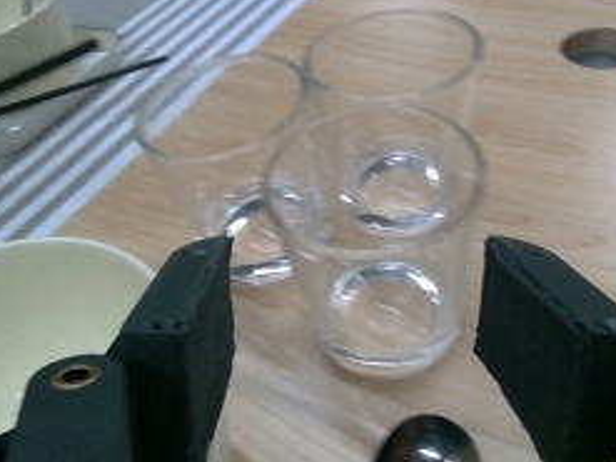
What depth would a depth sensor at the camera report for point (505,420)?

I'd say 7.8 inches.

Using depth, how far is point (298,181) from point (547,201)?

Roughly 5.4 inches.

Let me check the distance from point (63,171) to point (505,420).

Around 11.9 inches.

